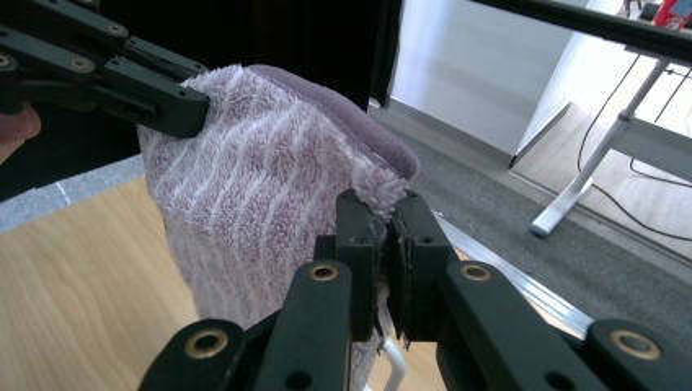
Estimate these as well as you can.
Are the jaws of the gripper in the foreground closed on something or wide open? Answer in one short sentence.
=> They are closed, pinching the item between them.
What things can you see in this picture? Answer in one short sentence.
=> I can see black grippers, a fluffy pale purple cloth, a wooden surface, a grey floor, a metal stand leg and some dark cables.
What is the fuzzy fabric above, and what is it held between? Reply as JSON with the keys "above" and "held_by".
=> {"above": "light wooden surface", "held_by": "black gripper jaws"}
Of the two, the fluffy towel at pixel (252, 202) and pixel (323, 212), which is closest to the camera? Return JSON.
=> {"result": "pixel (323, 212)"}
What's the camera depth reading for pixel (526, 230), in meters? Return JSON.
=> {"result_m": 1.39}
